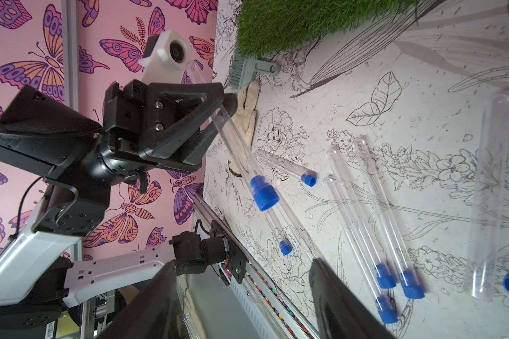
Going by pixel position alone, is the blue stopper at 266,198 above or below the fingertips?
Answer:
above
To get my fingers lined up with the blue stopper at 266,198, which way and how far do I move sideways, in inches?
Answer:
0.6 right
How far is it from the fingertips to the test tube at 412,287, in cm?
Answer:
20.2
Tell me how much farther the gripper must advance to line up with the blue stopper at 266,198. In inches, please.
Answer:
1.6
